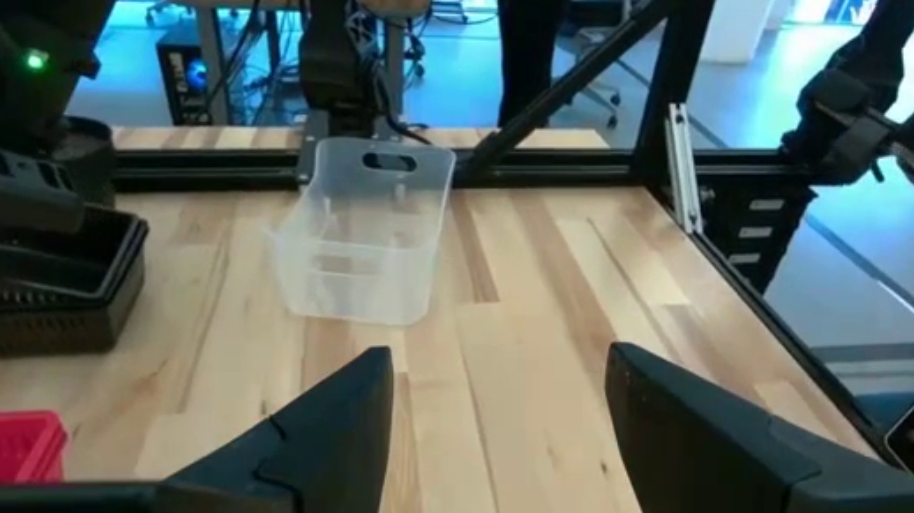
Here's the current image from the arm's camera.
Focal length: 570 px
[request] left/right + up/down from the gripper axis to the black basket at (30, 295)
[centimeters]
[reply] 30.7 left, 9.7 down
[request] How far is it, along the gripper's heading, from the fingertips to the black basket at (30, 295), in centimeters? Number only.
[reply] 27.5
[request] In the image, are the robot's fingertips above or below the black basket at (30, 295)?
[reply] below
